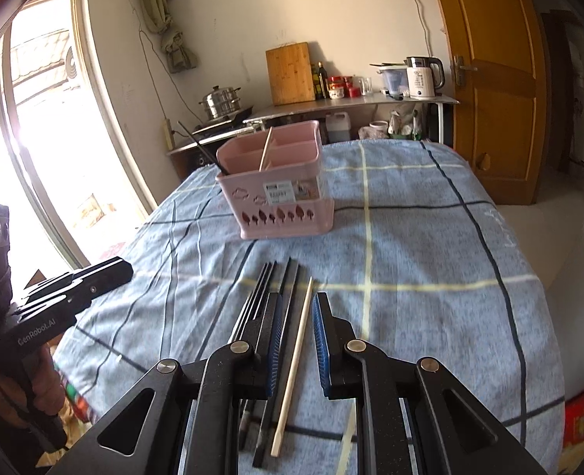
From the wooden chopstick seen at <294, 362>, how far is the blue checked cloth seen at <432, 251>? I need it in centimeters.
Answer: 20.6 centimeters
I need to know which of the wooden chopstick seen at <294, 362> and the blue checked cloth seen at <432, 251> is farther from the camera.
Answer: The blue checked cloth
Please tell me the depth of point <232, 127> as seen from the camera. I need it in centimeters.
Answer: 133.6 centimeters
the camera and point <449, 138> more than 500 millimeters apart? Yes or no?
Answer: Yes
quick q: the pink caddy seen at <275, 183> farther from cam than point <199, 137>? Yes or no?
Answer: No
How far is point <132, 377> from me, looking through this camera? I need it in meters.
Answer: 0.213 meters
